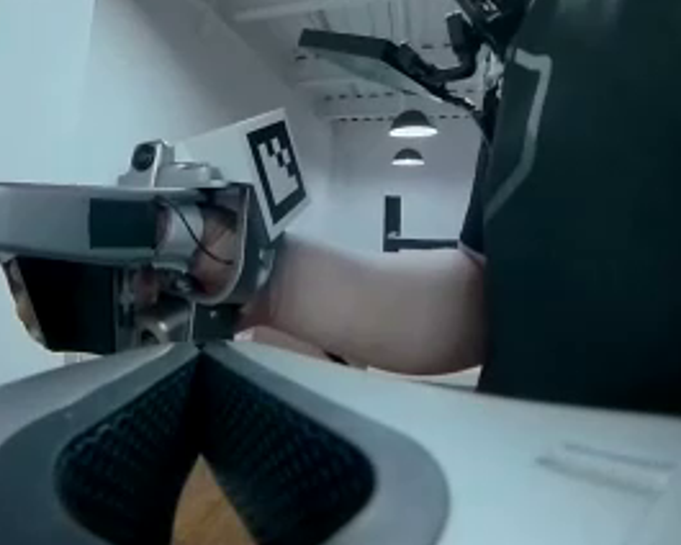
### If you measured from the camera, would point 145,196 or point 91,42 be closer?
point 145,196

### How far does point 451,181 lie from the point of view of this shot? Measure in m.
~4.82 m

### Has point 186,309 got more than 0.12 m of space between it and the camera? (yes/no)
yes

